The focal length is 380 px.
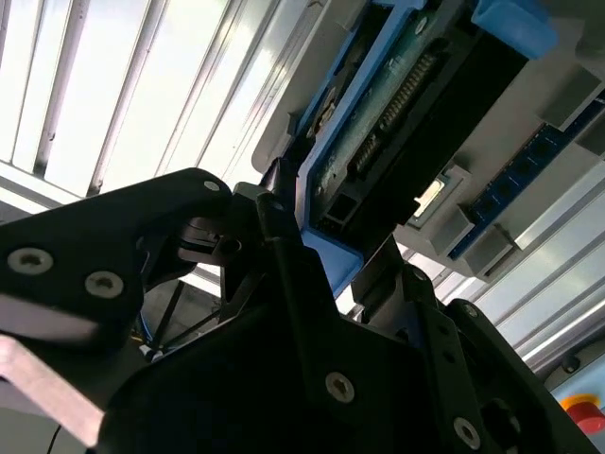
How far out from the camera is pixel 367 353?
3.21 inches

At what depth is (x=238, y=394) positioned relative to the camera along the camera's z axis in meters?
0.063

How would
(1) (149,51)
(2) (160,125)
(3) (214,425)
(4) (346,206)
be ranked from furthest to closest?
(2) (160,125), (1) (149,51), (4) (346,206), (3) (214,425)

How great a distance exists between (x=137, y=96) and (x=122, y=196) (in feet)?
0.630

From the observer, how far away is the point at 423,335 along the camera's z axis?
8.9cm

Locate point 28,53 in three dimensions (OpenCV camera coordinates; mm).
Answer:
(-173, -109, 236)

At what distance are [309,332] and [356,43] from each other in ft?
0.535

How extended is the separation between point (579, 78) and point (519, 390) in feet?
0.698

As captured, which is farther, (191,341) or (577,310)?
(577,310)

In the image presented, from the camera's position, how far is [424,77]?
0.320ft

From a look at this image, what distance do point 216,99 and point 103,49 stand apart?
7.5cm

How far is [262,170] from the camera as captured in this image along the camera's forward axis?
0.865 feet

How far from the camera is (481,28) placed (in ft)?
0.294

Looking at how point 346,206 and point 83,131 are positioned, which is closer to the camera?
point 346,206

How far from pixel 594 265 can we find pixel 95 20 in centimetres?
41.2

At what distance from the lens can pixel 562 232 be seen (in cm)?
29.5

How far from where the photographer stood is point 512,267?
31.4 centimetres

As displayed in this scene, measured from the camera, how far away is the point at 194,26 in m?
0.226

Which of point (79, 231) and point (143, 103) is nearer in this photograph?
point (79, 231)

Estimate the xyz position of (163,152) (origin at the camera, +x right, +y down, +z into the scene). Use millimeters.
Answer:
(-99, -52, 269)

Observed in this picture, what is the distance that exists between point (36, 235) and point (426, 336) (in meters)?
0.084

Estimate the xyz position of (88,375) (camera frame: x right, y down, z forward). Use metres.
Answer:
(-0.034, 0.024, 0.060)

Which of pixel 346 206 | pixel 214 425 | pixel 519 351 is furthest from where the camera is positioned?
pixel 519 351
